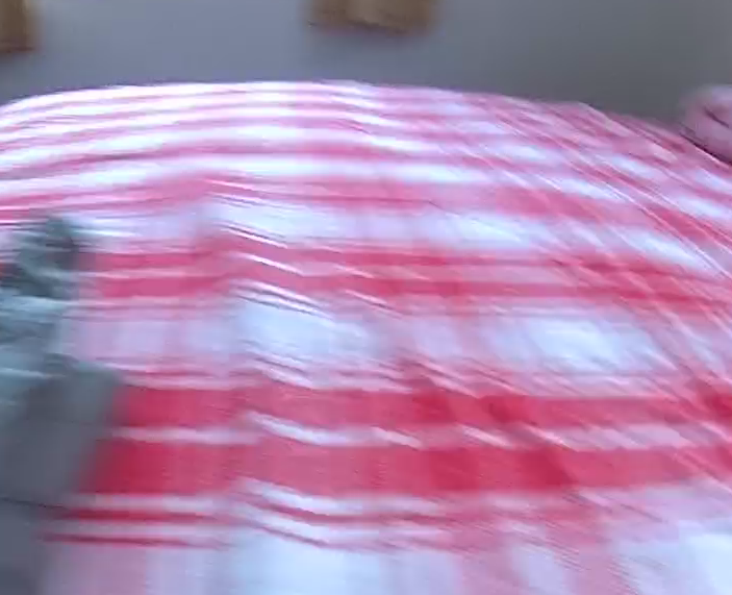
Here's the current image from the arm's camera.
Query: Compute the depth of pixel 101,587 in camera coordinates. A rough figure will do.
Result: About 16 cm.
Query: Compute the depth of pixel 49,8 in camera coordinates. A rough figure will do.
Result: About 180 cm.
Query: Compute the depth of pixel 55,550 in camera coordinates. A rough figure will do.
Result: About 17 cm.
Query: Compute the depth of pixel 305,29 in camera coordinates. A rough figure will do.
Result: About 196 cm.
